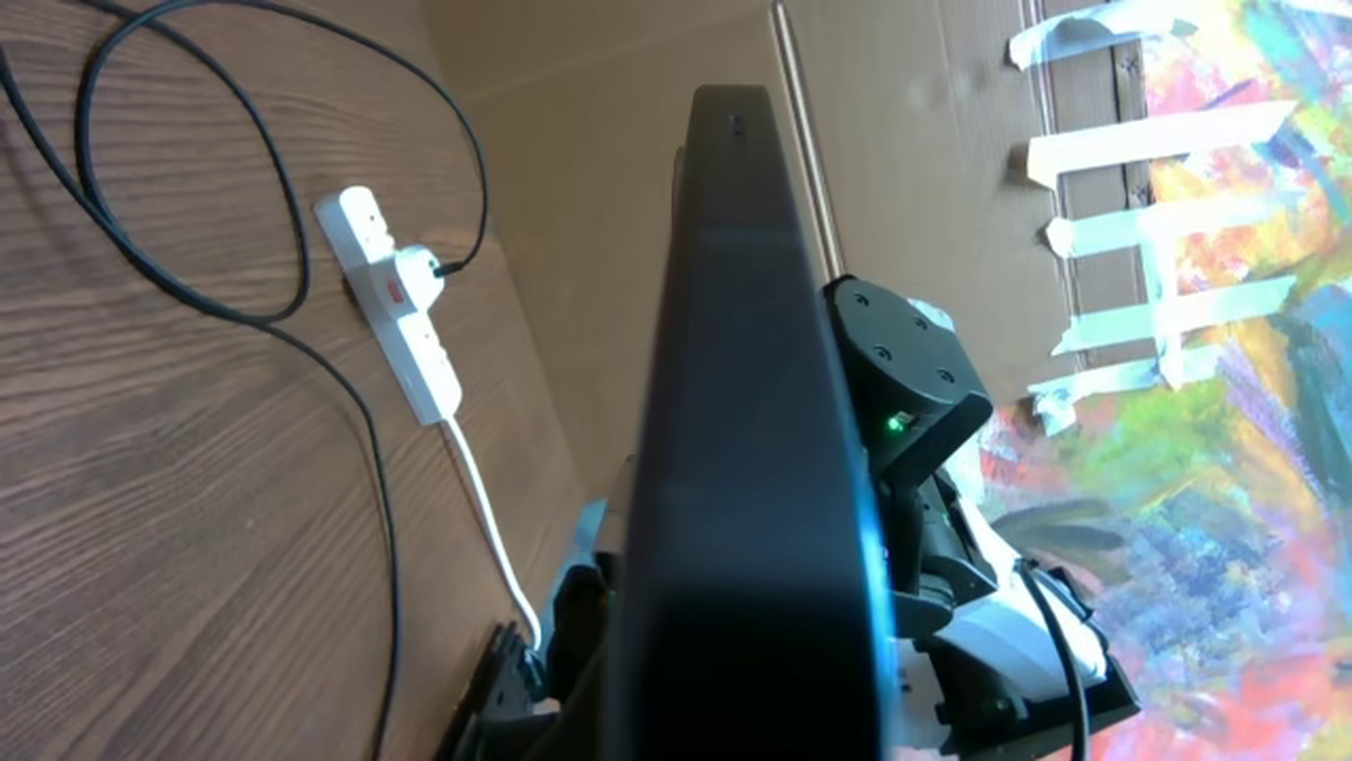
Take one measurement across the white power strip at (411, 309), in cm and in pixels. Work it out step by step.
True span ≈ 20.1 cm
Endpoints: (351, 189), (459, 405)
Span in the image = √((459 − 351)² + (405 − 189)²) = 241 px
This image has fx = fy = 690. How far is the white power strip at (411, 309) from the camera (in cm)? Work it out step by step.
Depth = focal length × true span ÷ span in the image = 690 × 20.1 ÷ 241 = 57.5 cm
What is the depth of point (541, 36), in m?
0.866
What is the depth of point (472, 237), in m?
0.835
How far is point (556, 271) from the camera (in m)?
0.954
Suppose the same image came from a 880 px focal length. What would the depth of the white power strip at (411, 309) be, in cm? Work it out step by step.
Depth = focal length × true span ÷ span in the image = 880 × 20.1 ÷ 241 = 73.4 cm
